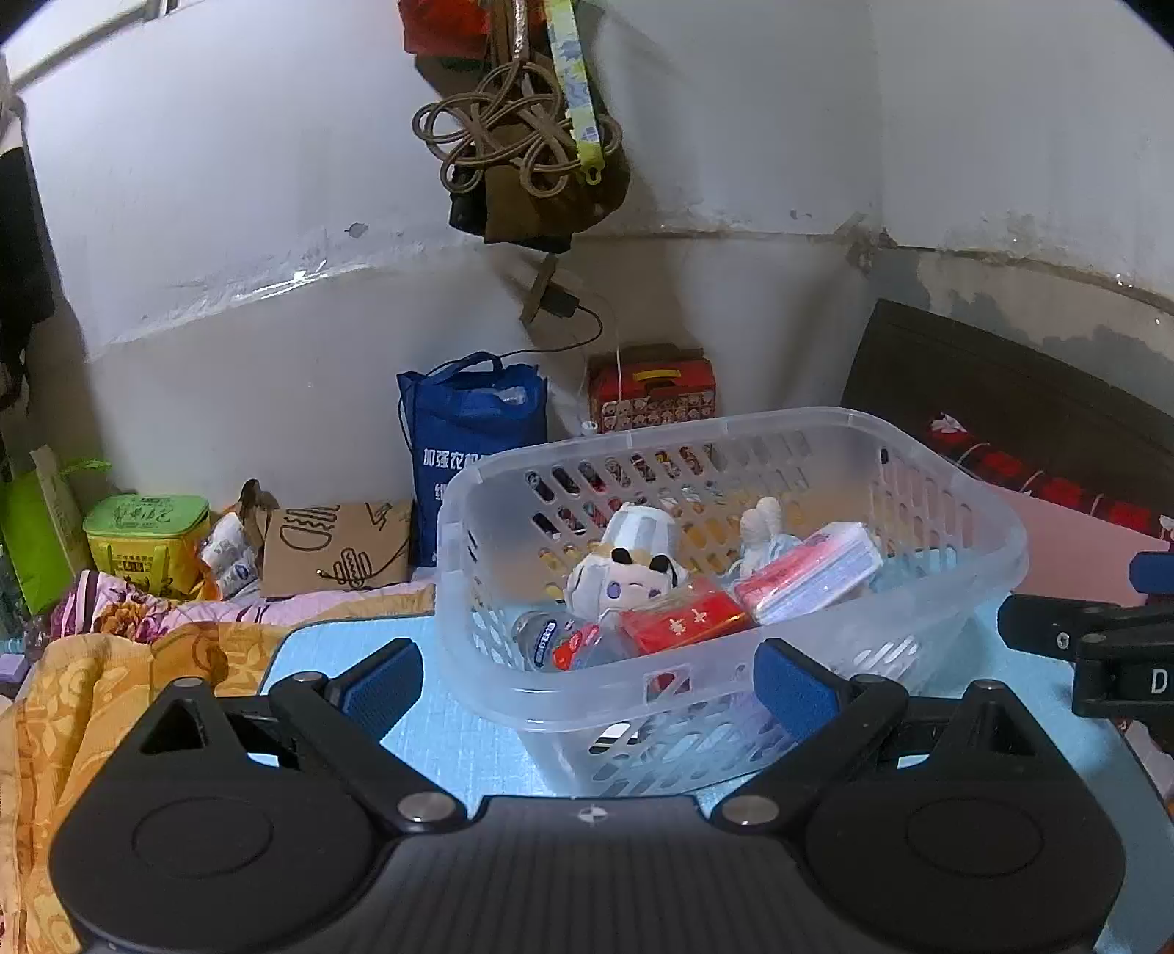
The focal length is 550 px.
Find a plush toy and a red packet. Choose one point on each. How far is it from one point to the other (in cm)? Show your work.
Plush toy: pixel (633, 564), depth ~ 30.9 cm
Red packet: pixel (698, 610), depth ~ 27.6 cm
Offset in the image plane ~ 3.8 cm
Depth offset = 30.9 - 27.6 = 3.3 cm
Distance = sqrt(offset in the image plane**2 + depth offset**2) = sqrt(3.8**2 + 3.3**2) = 5.0 cm
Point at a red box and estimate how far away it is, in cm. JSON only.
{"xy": [679, 389], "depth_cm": 108.7}
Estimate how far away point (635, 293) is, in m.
1.012
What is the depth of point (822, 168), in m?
0.970
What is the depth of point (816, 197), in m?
1.002
